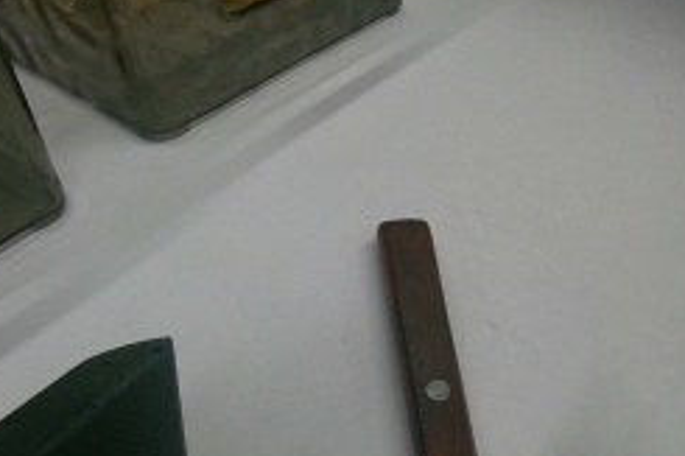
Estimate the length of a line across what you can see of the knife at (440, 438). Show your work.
Physical size ≈ 1.3 cm
Edges: (415, 443), (470, 433)
Apparent size = √((470 - 415)² + (443 - 433)²) = 56 px
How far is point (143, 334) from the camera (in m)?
0.159
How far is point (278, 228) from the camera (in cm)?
18.8
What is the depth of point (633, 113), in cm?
25.1
